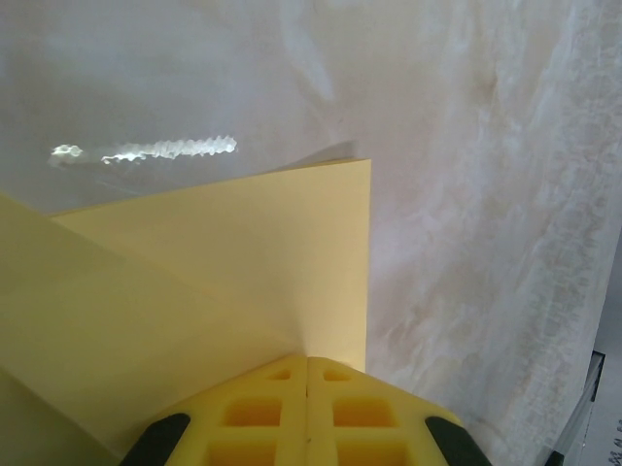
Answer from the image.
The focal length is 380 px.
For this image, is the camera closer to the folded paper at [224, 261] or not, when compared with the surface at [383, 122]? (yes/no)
yes
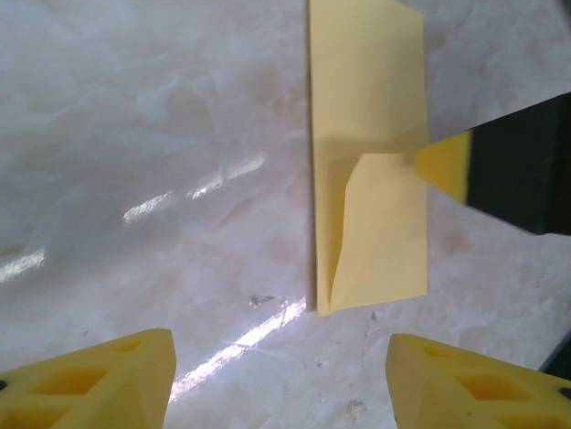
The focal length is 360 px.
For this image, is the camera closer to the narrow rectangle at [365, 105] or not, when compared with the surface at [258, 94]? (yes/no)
no
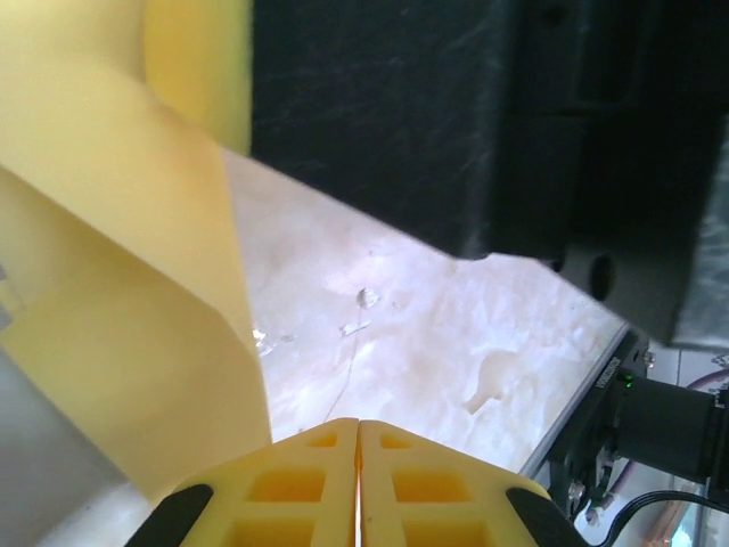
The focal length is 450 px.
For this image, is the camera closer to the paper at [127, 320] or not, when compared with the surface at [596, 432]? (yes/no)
yes
